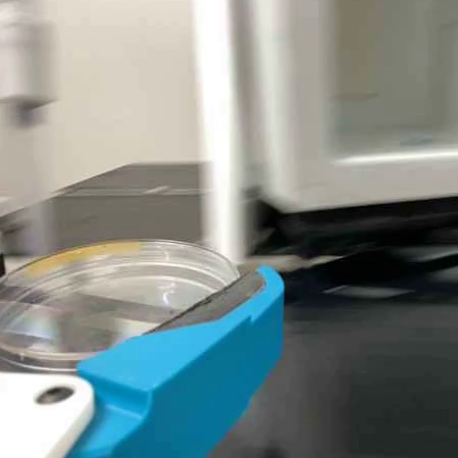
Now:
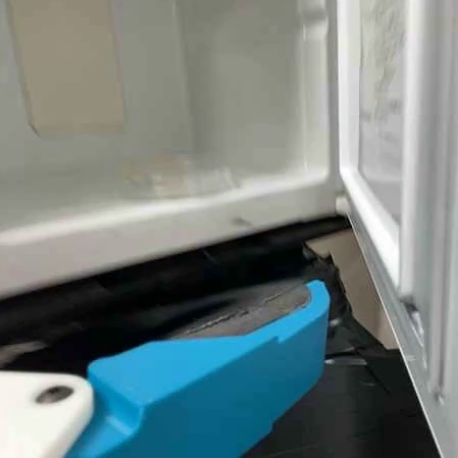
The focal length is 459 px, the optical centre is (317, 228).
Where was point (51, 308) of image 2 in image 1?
[351, 221]
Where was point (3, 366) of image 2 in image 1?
[306, 264]
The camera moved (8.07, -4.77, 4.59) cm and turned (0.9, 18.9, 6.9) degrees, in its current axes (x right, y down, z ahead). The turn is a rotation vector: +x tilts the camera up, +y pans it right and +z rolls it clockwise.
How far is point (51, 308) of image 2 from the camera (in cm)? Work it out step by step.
Same point in image 1: (351, 221)
Lens distortion: small
Corrected for the turn = (351, 221) rotated by (-0.9, -18.9, -6.9) degrees = (197, 233)
Disparity in x = 197 − 51 = 146 px
Pixels from centre = 197 − 317 = -120 px
Depth = (focal length × move right − pixels from centre × move ahead) / disparity = (459 × 8.07 − (-120) × 4.59) / 146 = (3704.13 − (-550.8)) / 146 = 4254.93 / 146 = 29.1 cm
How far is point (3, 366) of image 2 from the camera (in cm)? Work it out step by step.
Same point in image 1: (306, 264)
Lens distortion: small
Corrected for the turn = (306, 264) rotated by (-0.9, -18.9, -6.9) degrees = (153, 285)
Disparity in x = 153 − 3 = 150 px
Pixels from centre = 153 − 317 = -164 px
Depth = (focal length × move right − pixels from centre × move ahead) / disparity = (459 × 8.07 − (-164) × 4.59) / 150 = (3704.13 − (-752.76)) / 150 = 4456.89 / 150 = 29.7 cm
